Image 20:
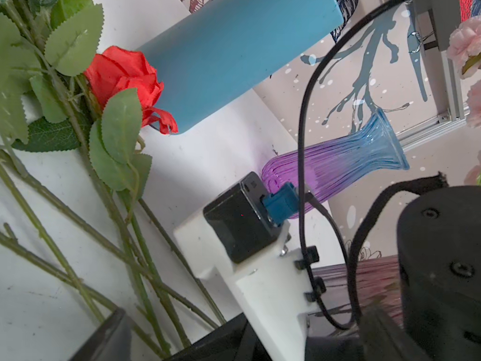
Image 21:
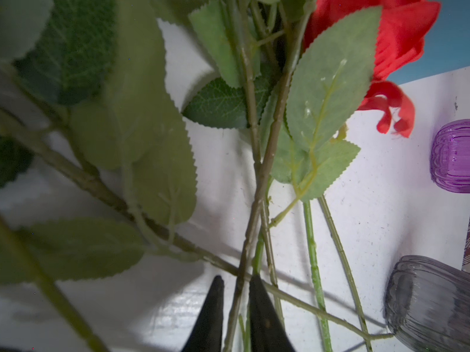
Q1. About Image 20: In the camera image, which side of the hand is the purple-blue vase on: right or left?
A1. Right

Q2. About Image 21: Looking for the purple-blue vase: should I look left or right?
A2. Right

